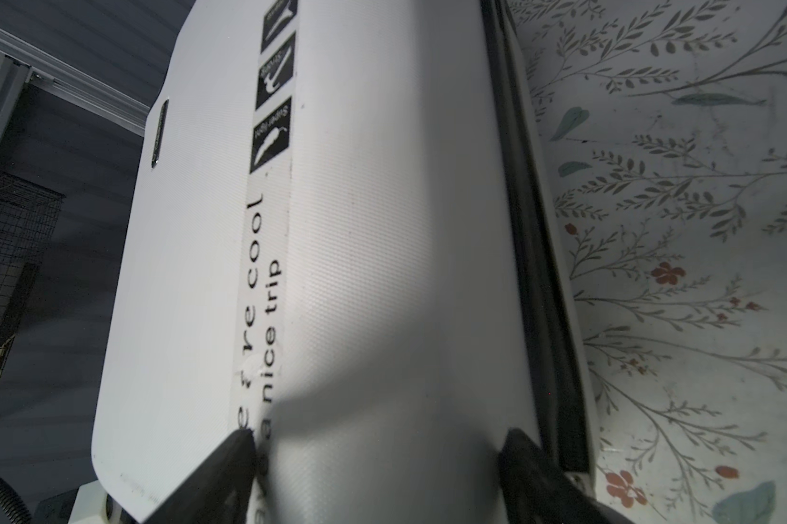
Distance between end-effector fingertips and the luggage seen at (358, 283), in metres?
0.046 m
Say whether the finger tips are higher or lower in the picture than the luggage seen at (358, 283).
lower
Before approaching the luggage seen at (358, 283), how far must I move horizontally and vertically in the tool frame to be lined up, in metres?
0.004 m to the left, 0.043 m up
